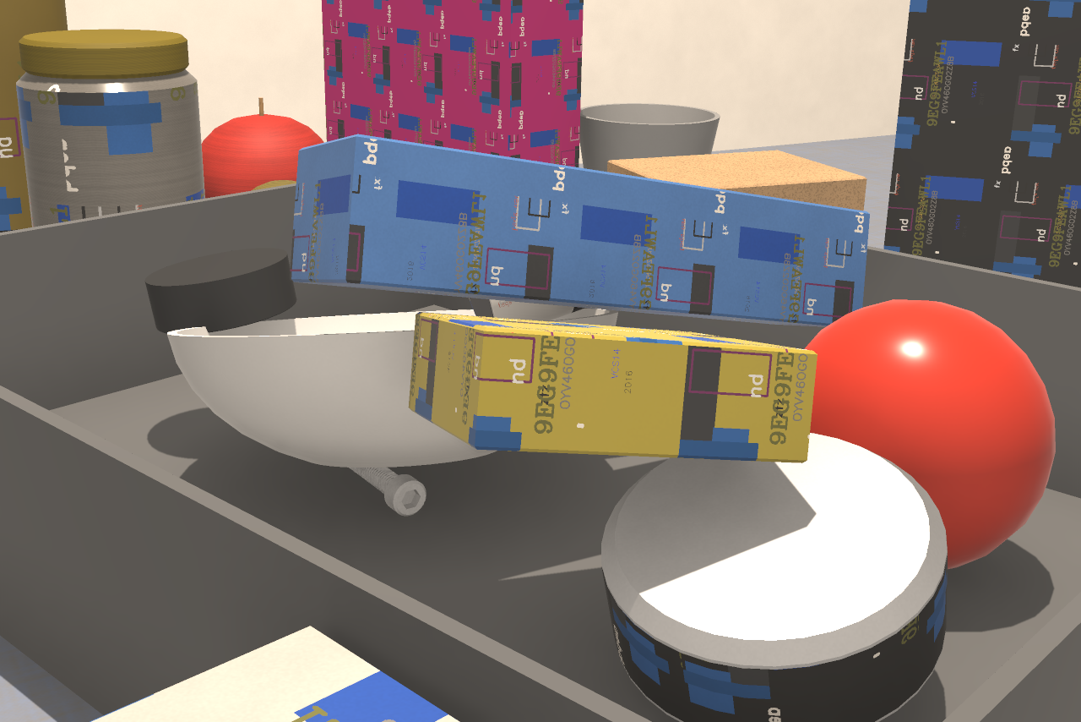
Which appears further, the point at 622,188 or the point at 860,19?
the point at 860,19

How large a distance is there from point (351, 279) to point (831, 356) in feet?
0.455

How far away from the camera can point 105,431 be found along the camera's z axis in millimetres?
488

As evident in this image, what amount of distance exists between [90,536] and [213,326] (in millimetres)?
157

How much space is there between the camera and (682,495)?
0.336m

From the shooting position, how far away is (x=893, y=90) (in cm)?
128.2

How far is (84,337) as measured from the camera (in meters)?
0.511

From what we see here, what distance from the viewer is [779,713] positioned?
29.7 cm

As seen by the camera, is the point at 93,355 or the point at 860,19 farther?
the point at 860,19

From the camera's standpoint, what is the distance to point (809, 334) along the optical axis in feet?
1.659

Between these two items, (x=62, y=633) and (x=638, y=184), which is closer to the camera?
(x=62, y=633)

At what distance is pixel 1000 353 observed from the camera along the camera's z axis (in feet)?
1.190

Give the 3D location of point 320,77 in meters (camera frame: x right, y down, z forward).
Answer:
(-0.166, -0.214, 0.978)

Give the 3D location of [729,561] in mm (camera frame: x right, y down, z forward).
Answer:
(46, 49, 313)

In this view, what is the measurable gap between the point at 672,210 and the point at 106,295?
0.246 m

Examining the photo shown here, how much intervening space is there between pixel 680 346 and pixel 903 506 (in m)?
0.071

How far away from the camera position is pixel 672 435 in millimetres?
304
